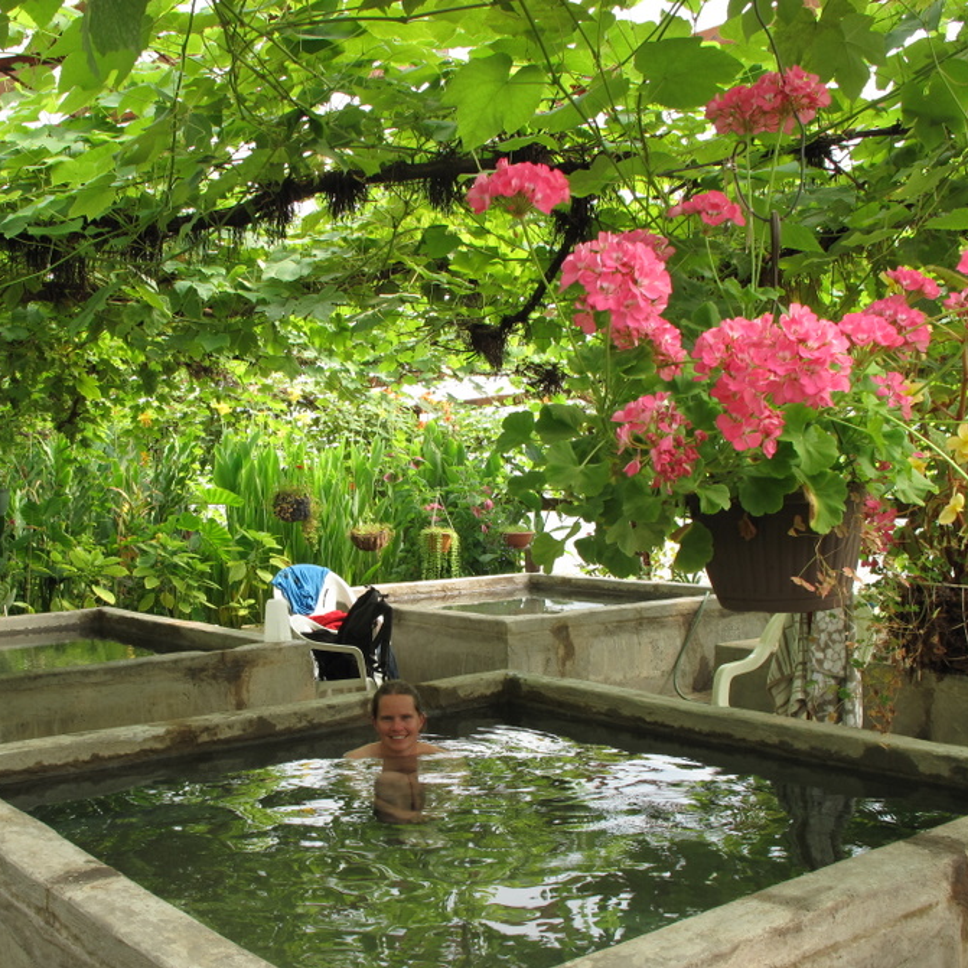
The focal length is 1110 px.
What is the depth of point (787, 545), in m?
2.229
